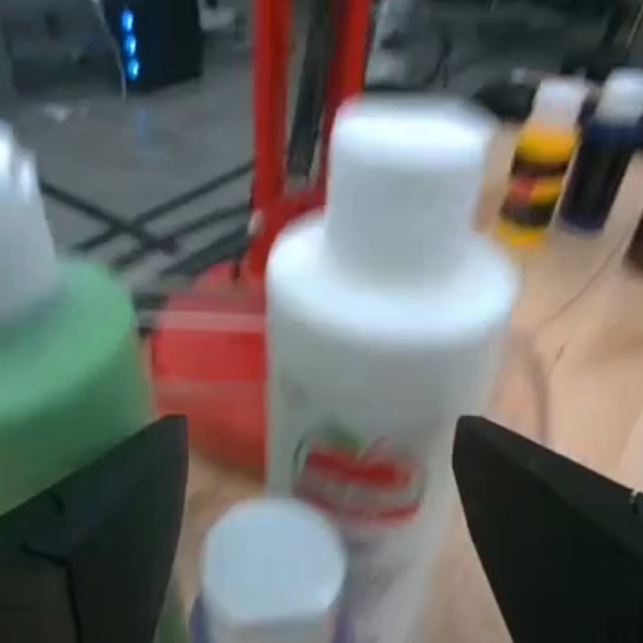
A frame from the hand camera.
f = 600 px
<question>If the photo were rotated 90 degrees counterclockwise, would the small white-capped purple bottle at (268, 568) appear below or above the white bottle at (396, 314)?
1) below 2) above</question>
<answer>1</answer>
<question>Scanning this photo from top to bottom, which do you reach first, the white bottle at (396, 314) or the small white-capped purple bottle at (268, 568)?
1) the white bottle 2) the small white-capped purple bottle</question>
<answer>1</answer>
<question>Which piece, left or right, would the small white-capped purple bottle at (268, 568) land in if the picture were sliced top to bottom at a point between the white bottle at (396, 314) and the small white-capped purple bottle at (268, 568)?
1) right 2) left</question>
<answer>2</answer>
